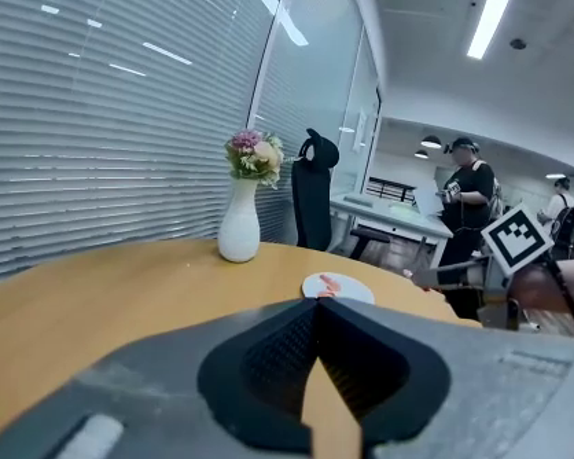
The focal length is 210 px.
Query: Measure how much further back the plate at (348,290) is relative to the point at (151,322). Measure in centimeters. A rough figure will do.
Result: ~16 centimeters
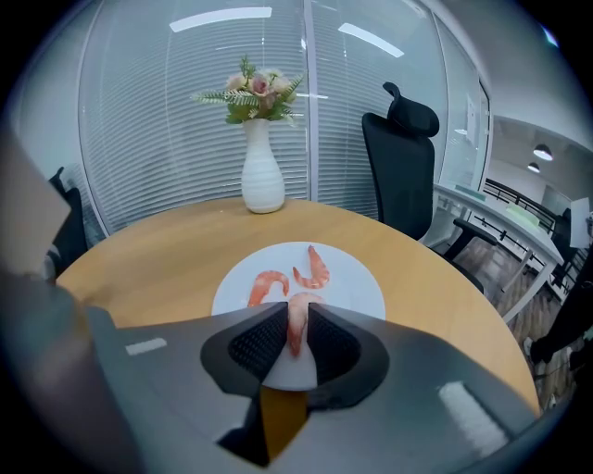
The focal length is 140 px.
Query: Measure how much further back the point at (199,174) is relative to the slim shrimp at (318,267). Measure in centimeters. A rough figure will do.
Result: ~29 centimeters
